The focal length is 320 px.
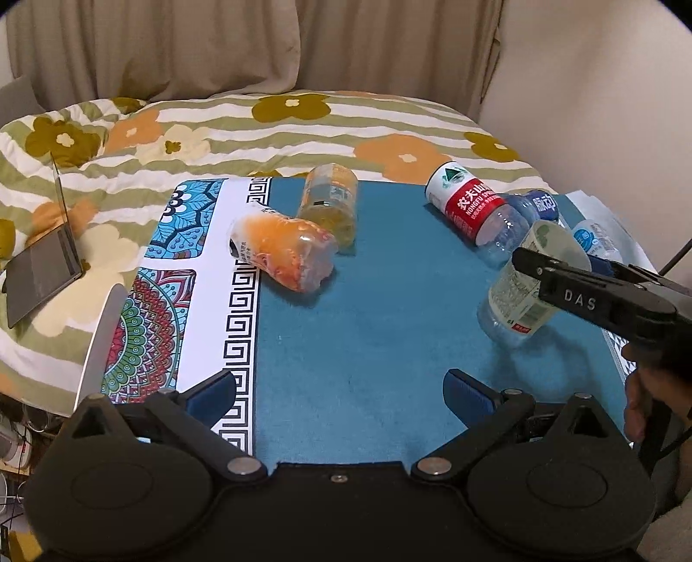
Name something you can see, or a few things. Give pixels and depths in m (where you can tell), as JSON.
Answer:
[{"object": "cup", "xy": [525, 288], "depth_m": 0.224}, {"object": "laptop", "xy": [41, 260]}, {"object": "teal mat", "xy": [367, 337], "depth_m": 0.269}]

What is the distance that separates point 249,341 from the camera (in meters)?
0.255

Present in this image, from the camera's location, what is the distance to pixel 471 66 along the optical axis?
112.8 centimetres

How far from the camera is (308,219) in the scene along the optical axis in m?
0.285

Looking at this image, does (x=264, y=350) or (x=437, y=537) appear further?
(x=264, y=350)

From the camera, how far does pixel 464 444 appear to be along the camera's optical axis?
6.8cm

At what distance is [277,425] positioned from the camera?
0.713 feet

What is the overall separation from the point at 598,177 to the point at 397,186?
850mm

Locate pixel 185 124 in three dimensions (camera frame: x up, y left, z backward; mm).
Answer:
(581, 510, -867)

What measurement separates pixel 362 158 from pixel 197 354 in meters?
0.718

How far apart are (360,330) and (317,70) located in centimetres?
132.4

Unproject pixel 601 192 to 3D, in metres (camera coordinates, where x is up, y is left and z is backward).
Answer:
(0.340, -0.834, -0.728)

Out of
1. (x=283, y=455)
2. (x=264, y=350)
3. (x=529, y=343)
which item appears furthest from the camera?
(x=529, y=343)

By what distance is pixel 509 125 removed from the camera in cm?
109.0

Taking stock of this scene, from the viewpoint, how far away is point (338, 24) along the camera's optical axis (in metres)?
0.963

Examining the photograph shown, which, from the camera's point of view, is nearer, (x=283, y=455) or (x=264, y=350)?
(x=283, y=455)

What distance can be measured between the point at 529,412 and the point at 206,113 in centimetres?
117.0

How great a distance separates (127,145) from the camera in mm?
804
